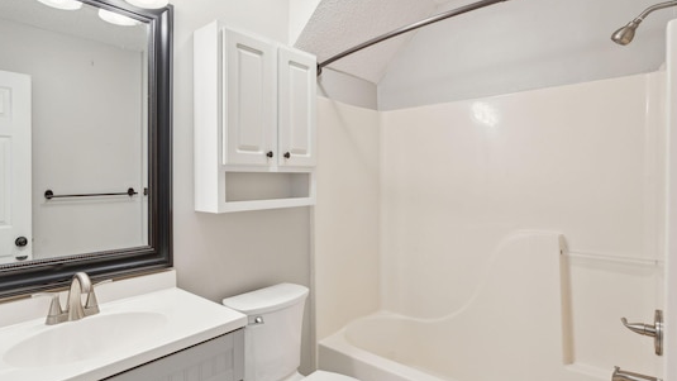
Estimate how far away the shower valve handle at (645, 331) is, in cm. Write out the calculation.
Edges: (658, 309), (658, 356)
Real size: about 13.2 cm
Size in pixels = 356 - 309 = 47 px
Focal length: about 370 px
Depth = focal length * real size / size in pixels = 370 * 13.2 / 47 = 103.9 cm
